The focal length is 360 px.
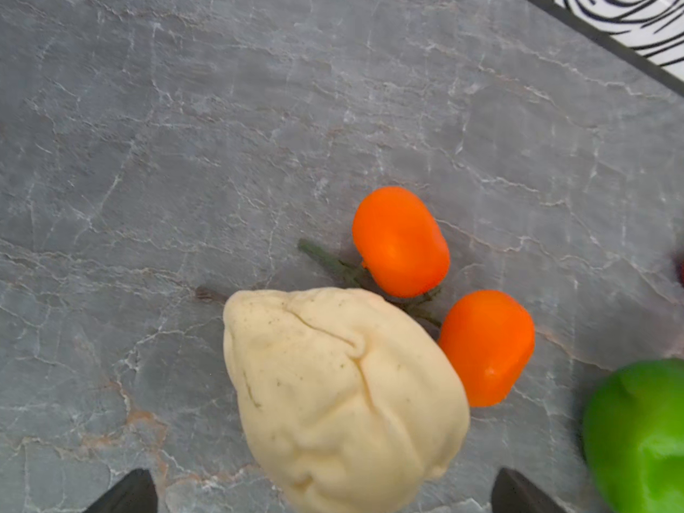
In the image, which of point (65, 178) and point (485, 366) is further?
point (65, 178)

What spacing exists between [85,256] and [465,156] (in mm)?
185

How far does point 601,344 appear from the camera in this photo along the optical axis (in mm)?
180

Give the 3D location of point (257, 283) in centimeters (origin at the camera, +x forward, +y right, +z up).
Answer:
(15.6, -3.7, -1.2)

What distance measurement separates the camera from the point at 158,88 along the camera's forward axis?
17.2 cm

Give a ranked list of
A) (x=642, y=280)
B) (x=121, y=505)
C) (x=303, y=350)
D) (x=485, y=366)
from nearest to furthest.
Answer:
(x=121, y=505) → (x=303, y=350) → (x=485, y=366) → (x=642, y=280)

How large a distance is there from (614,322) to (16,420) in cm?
26.5

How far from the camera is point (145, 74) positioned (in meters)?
0.17

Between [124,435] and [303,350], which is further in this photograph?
[124,435]

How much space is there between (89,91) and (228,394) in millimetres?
144

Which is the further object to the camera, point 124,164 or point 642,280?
point 642,280

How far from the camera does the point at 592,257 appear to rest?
0.632ft

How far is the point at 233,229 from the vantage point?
161 millimetres

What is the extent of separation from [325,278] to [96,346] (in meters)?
0.10

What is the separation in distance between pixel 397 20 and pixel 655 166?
0.542 ft

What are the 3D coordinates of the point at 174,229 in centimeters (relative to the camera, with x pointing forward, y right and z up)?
(15.6, -7.4, 1.1)

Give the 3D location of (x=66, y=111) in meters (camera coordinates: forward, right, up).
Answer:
(0.161, -0.125, 0.061)

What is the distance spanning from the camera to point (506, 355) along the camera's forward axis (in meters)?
0.13

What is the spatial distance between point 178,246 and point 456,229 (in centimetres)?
13.1

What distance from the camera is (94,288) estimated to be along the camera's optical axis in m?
0.14

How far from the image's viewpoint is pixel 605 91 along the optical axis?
225mm

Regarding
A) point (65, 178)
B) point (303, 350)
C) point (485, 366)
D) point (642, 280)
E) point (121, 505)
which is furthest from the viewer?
point (642, 280)

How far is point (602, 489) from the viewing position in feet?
0.48
